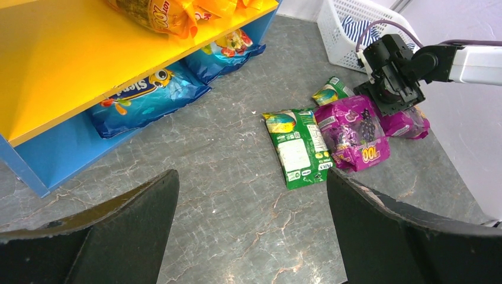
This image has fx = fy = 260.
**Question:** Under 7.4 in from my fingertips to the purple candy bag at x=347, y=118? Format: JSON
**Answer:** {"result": false}

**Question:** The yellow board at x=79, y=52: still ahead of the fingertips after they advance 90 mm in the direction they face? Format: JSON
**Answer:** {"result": true}

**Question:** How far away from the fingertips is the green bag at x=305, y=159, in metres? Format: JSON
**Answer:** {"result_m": 0.373}

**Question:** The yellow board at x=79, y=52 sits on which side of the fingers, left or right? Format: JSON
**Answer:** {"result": "left"}

